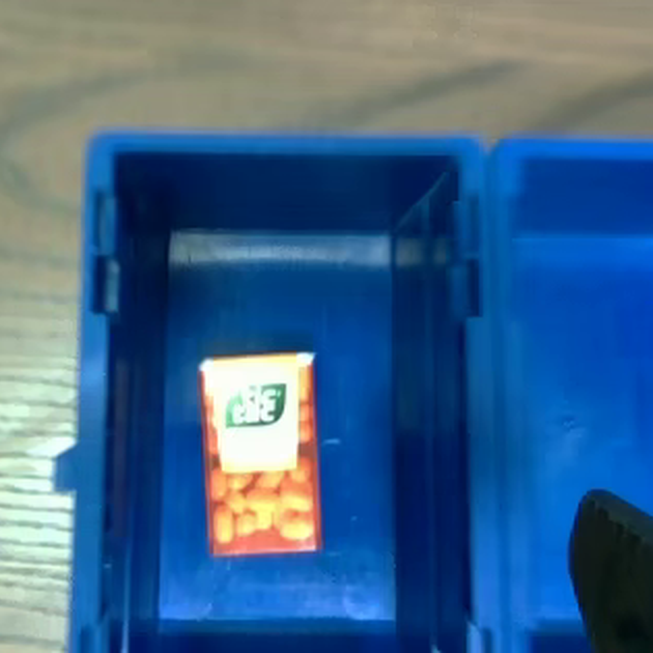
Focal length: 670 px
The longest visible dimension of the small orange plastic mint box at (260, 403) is 6 centimetres.
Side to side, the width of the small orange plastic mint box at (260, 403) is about 3 centimetres.
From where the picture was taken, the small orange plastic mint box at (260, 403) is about 21 centimetres away.
